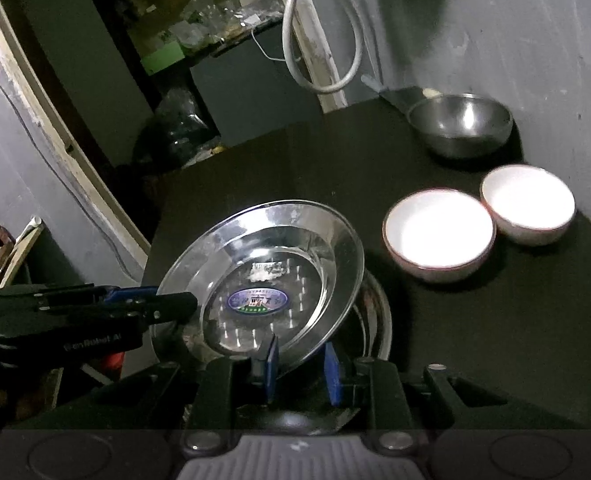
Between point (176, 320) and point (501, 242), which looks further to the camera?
point (501, 242)

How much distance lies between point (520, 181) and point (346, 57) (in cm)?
60.1

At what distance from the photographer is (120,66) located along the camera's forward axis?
1.500 meters

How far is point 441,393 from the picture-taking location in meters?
0.067

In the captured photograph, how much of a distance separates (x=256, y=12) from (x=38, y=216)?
42.29 inches

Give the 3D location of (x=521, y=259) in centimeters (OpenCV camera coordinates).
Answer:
(18.4, 1.4, 22.1)

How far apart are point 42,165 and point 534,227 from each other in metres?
1.046

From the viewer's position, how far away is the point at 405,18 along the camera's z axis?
0.433 m

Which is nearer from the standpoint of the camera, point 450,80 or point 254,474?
point 254,474

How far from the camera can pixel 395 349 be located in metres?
0.211

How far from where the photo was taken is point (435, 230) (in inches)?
9.55

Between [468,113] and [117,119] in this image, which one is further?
[117,119]

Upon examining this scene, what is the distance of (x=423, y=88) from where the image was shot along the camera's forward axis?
503 millimetres

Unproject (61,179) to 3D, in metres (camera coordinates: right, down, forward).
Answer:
(-0.662, -0.182, 0.746)

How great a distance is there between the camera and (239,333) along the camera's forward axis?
189mm

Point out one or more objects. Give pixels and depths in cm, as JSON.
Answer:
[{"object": "white bowls", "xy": [438, 232], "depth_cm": 24.1}]

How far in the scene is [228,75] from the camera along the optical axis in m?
1.007

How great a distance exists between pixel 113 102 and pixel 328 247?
1811 mm
